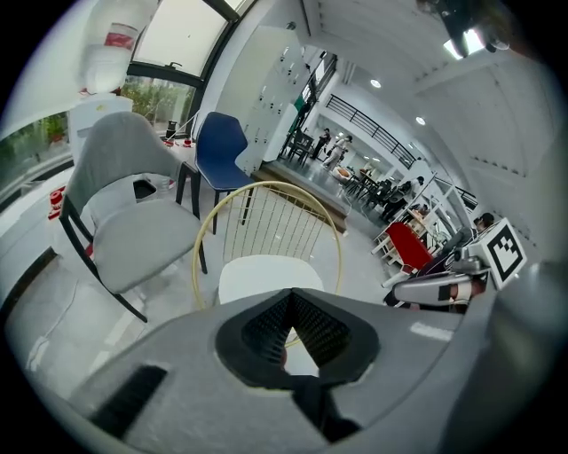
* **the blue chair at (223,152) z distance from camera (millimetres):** 932
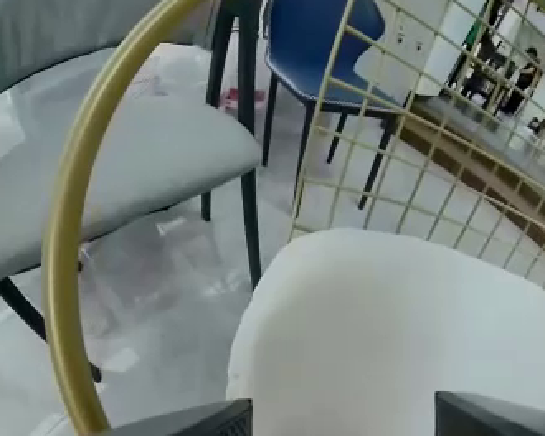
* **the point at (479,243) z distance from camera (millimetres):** 936
